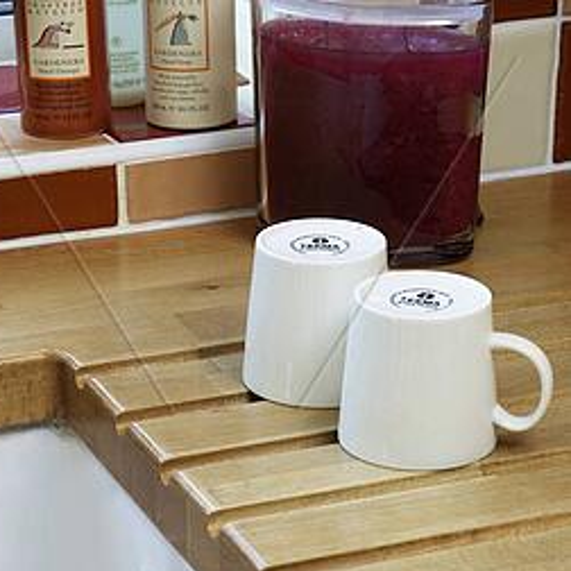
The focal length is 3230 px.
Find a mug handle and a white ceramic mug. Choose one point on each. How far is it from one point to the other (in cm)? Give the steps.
Mug handle: at (542, 375), depth: about 159.2 cm
White ceramic mug: at (429, 372), depth: about 155.7 cm
Offset across the image: about 5.8 cm
Depth offset = 159.2 - 155.7 = 3.5 cm
Distance = sqrt(offset across the image^2 + depth offset^2) = sqrt(5.8^2 + 3.5^2) = 6.8 cm
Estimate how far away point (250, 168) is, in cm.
192.4
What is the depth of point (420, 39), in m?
1.77
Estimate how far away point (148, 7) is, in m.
1.88
